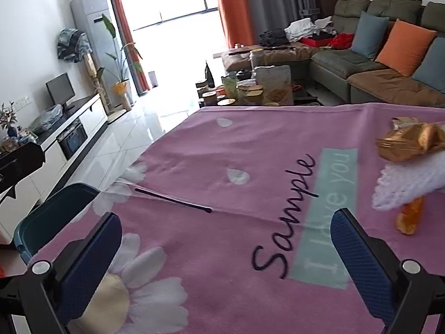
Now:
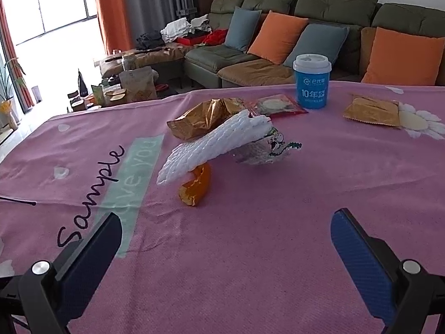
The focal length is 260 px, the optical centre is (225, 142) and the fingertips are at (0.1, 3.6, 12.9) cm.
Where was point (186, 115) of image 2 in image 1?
[399, 137]
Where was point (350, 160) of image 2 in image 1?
out of view
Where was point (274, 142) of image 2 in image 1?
out of view
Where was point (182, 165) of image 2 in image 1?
[411, 192]
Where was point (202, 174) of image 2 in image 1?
[419, 202]
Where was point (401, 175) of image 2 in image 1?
out of view
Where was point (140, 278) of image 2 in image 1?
[367, 312]
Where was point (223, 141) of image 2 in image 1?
out of view
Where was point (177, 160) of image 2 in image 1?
[404, 187]
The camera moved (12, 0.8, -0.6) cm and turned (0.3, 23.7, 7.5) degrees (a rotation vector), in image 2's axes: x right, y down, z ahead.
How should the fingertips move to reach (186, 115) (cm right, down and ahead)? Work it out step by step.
Same point in image 1: (399, 137)
Lens distortion: too large to triangulate
Depth: about 28.8 cm
Right of the camera = (x - centre x) * depth / focal length = (186 - 225) * 28.8 / 260 = -4.3 cm
Down from the camera = (y - centre y) * depth / focal length = (115 - 142) * 28.8 / 260 = -3.0 cm
Offset = (right, down, depth) - fingertips = (-4.3, -3.0, 28.8) - (0.1, 3.6, 12.9) = (-4.4, -6.6, 15.9) cm
Between the fingers? no
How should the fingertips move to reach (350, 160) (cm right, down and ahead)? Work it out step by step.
Same point in image 1: out of view, so can't triangulate
Depth: about 26.9 cm
Right of the camera: about 14.2 cm
Down from the camera: about 2.0 cm
Offset = (right, down, depth) - fingertips = (14.2, 2.0, 26.9) - (0.1, 3.6, 12.9) = (14.1, -1.6, 14.0) cm
Between the fingers? no
